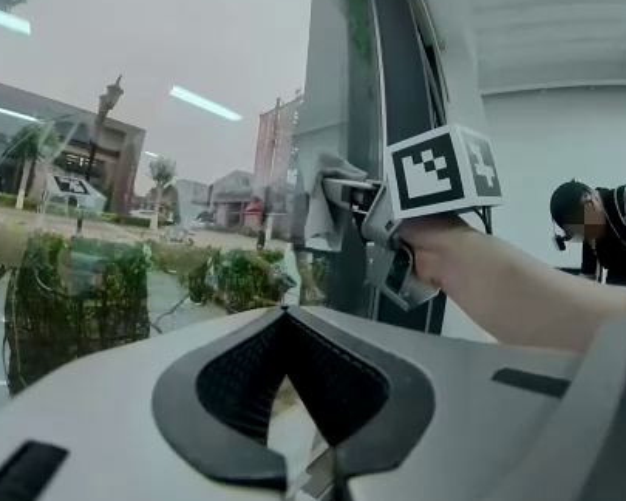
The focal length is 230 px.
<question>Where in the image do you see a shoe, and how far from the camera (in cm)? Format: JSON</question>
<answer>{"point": null, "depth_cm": null}</answer>
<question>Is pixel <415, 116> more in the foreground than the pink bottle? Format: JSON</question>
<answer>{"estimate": null}</answer>
